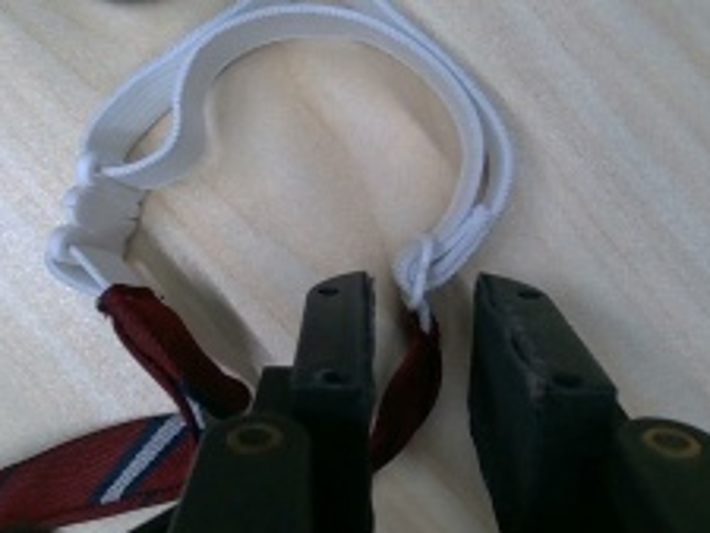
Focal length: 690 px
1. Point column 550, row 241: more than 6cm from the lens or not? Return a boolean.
True
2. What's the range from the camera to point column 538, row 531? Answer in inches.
Around 2.9in
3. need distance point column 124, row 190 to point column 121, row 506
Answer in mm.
Around 50mm
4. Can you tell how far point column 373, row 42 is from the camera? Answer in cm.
Around 11.5cm
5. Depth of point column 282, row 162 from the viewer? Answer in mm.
Around 116mm
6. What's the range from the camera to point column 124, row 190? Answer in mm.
Around 114mm
